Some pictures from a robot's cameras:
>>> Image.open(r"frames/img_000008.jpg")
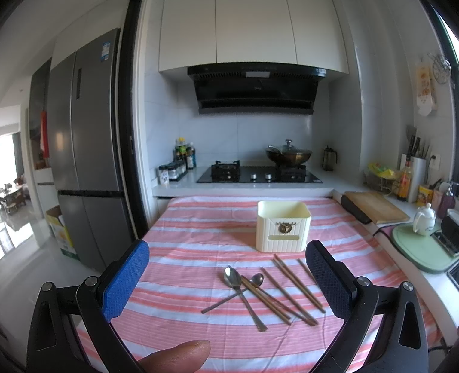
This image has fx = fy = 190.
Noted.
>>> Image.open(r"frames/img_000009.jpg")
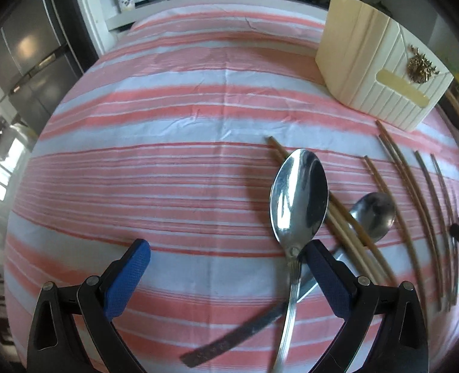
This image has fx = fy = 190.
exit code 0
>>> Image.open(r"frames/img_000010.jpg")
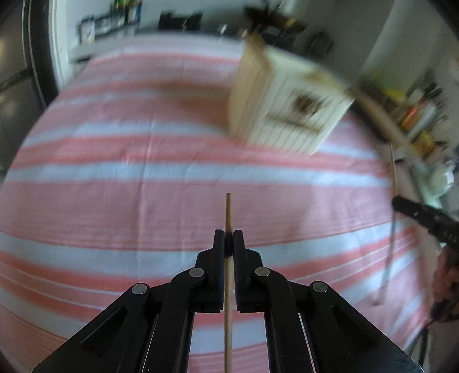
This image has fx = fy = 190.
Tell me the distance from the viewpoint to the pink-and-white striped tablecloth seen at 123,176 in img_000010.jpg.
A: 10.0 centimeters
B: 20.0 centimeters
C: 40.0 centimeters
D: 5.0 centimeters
B

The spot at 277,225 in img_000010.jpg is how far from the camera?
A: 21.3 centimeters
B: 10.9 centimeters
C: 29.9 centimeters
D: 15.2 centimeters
A

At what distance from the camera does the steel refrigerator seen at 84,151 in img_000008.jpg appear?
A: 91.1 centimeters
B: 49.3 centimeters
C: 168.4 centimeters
A

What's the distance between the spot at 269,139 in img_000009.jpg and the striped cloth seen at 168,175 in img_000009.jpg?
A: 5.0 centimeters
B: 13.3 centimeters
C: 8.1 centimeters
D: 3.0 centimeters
C

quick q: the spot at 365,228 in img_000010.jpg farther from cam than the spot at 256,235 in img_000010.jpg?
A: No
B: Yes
B

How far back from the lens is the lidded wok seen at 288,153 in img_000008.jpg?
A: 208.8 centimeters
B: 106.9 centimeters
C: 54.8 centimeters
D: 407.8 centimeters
B

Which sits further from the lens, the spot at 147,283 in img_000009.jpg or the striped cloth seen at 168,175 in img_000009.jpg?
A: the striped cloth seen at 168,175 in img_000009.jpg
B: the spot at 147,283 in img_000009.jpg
A

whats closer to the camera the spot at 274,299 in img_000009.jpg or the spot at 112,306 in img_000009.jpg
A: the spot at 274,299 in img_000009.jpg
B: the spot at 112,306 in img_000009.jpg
B

